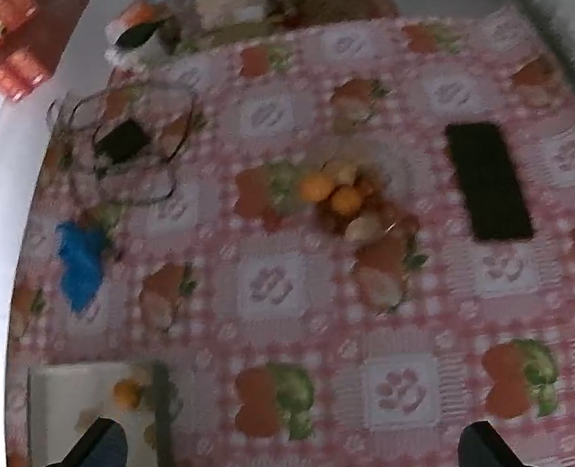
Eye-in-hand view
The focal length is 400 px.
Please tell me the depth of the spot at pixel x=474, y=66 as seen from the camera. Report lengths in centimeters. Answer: 49.0
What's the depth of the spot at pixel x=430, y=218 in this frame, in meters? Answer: 0.413
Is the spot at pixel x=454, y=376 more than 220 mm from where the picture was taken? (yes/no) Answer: Yes
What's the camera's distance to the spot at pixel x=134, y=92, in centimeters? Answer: 62.3
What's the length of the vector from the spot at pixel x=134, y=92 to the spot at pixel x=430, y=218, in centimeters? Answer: 51.5
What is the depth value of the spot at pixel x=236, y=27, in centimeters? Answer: 65.6
